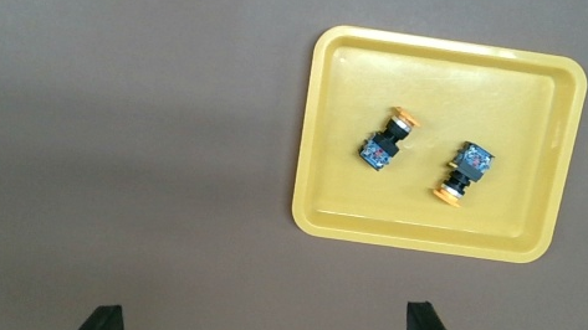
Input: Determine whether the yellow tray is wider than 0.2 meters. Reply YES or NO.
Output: YES
